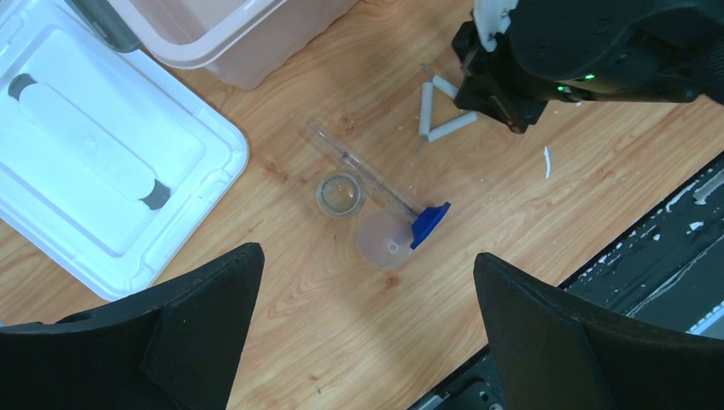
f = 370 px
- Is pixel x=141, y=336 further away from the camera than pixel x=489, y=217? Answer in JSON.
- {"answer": false}
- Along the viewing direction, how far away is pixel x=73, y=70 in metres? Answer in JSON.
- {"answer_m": 0.384}
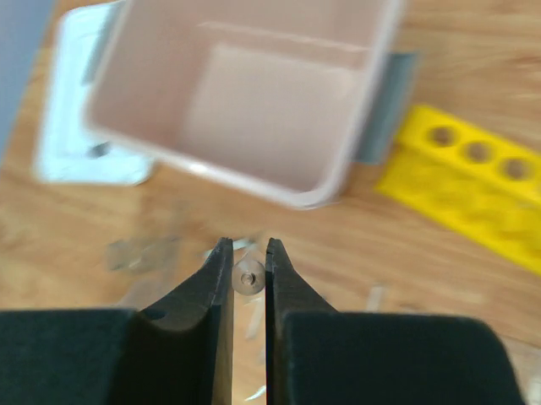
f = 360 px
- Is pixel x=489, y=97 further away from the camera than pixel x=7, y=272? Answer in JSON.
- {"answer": false}
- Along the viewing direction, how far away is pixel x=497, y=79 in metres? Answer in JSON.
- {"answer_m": 0.397}
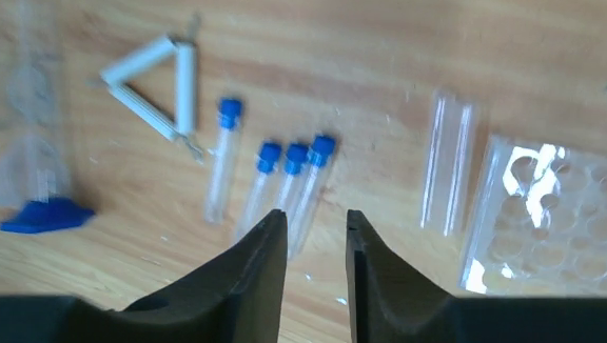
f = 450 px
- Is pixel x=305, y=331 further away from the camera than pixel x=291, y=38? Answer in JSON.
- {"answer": true}
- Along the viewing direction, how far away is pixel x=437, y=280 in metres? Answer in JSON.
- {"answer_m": 0.262}
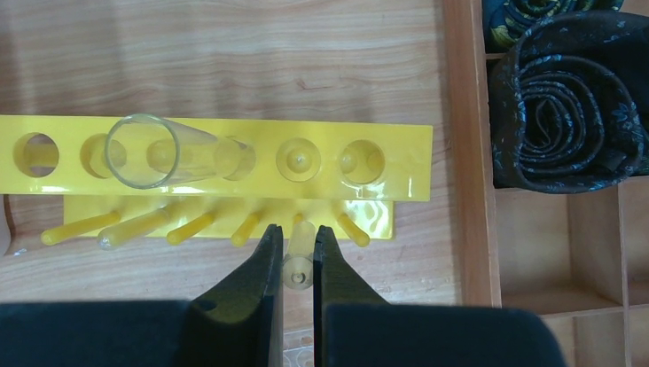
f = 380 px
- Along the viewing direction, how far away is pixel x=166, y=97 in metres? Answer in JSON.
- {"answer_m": 0.271}
